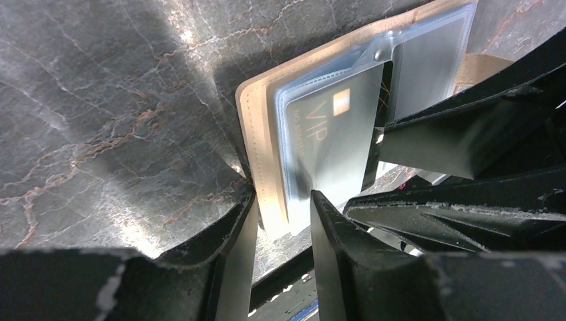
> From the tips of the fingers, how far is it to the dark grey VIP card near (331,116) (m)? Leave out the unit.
0.048
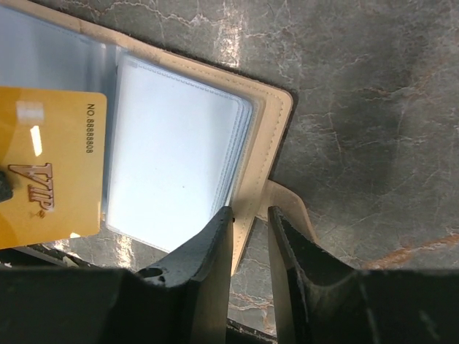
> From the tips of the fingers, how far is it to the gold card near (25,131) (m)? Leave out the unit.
0.102
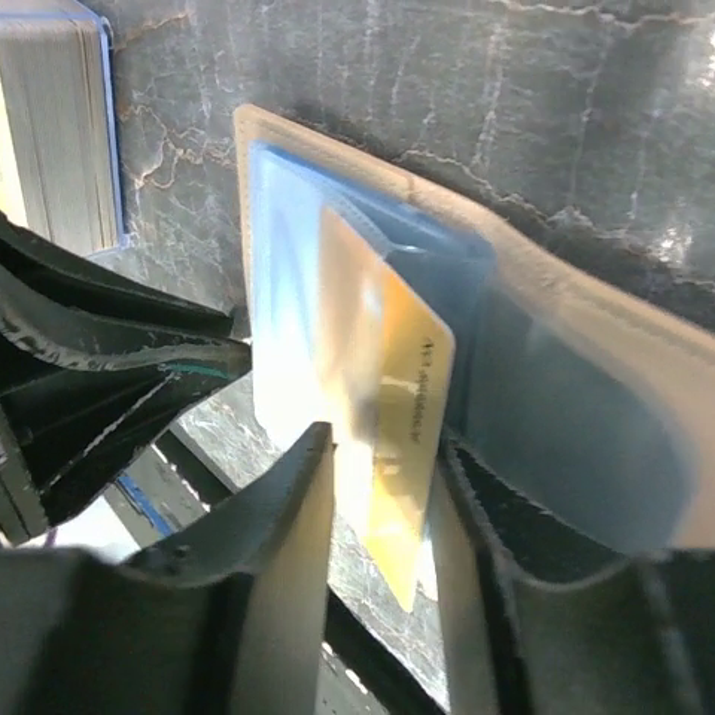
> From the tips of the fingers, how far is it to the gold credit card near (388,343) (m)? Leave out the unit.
0.030
